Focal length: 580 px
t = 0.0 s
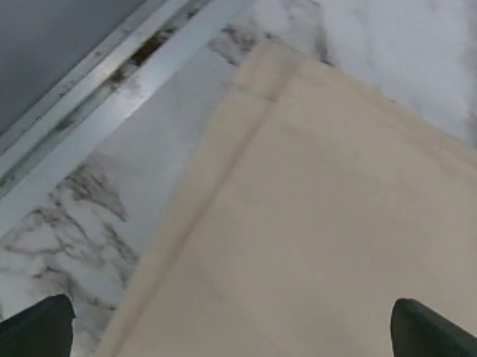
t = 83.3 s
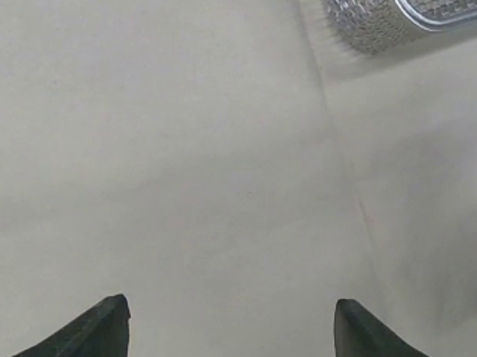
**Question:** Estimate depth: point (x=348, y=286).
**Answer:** about 33.0 cm

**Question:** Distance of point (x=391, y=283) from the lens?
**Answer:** about 33.9 cm

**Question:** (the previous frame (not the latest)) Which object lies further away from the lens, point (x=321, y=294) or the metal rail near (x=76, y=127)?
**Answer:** the metal rail near (x=76, y=127)

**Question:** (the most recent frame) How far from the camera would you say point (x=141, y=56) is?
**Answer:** about 29.9 cm

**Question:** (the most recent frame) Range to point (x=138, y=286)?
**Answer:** about 29.2 cm

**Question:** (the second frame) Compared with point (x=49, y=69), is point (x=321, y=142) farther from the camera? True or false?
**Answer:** true

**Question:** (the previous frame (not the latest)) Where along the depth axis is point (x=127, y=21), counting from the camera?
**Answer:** about 35.0 cm

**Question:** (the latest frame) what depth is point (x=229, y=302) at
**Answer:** about 30.7 cm

